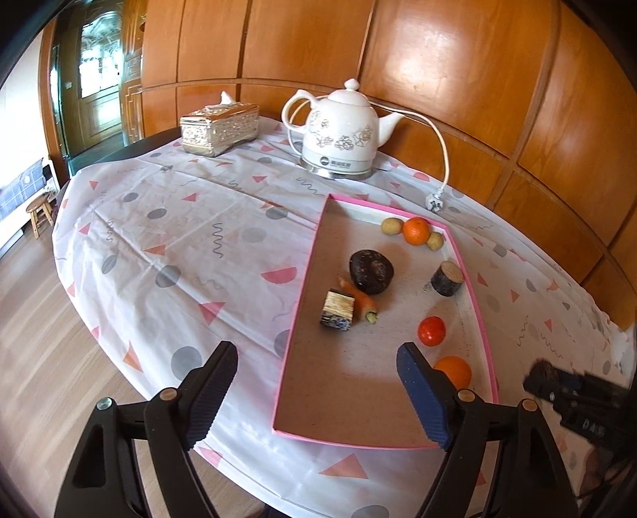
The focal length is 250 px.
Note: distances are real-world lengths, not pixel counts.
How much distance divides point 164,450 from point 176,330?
17.0cm

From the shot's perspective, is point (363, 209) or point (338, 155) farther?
point (338, 155)

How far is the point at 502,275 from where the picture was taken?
335mm

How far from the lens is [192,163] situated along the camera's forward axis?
42.7 centimetres

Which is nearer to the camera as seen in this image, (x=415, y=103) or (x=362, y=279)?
(x=362, y=279)

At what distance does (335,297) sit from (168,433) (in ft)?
0.543

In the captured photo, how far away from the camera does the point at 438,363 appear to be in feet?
0.582

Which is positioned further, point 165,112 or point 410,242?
point 165,112

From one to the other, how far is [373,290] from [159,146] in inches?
26.55

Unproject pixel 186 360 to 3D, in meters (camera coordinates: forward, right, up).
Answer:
(0.177, -0.108, -0.069)

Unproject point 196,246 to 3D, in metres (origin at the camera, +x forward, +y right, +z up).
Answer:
(0.266, -0.143, 0.038)

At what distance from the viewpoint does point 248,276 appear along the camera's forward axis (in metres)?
0.247

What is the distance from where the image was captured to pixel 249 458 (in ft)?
0.453

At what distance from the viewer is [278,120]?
0.589 meters

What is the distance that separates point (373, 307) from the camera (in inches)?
8.38

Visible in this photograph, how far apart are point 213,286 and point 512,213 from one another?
0.611 meters

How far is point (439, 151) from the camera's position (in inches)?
17.31

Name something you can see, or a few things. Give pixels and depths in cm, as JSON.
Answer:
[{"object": "patterned cloth", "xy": [167, 223], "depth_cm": 28.8}]
